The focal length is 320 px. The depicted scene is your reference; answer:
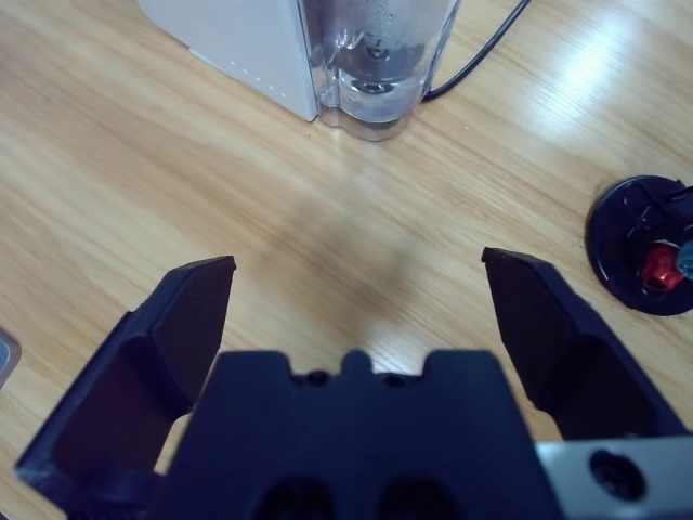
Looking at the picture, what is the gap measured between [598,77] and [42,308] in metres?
0.49

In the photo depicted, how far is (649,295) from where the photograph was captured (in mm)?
237

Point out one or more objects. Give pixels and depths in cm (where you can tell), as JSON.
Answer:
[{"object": "black capsule stand", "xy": [638, 244], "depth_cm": 24.0}, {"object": "black cable", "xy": [486, 50]}]

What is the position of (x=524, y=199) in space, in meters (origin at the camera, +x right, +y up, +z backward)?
(0.135, 0.060, -0.257)

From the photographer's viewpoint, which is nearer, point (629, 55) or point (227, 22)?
point (227, 22)

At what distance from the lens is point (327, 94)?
22.8 cm

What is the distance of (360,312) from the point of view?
0.800ft

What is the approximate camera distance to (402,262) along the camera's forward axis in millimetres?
249

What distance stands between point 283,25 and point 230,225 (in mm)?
138

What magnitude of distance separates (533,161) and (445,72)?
0.10 meters

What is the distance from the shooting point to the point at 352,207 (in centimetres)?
25.5

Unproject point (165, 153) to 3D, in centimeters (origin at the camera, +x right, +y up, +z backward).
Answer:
(-15.4, 9.8, -25.9)

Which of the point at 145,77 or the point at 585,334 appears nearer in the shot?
the point at 585,334

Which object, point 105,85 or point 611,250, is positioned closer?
point 611,250

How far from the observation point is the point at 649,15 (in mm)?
281

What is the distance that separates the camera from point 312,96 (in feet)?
0.77

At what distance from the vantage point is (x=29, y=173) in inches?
10.06

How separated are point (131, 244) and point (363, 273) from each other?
181mm
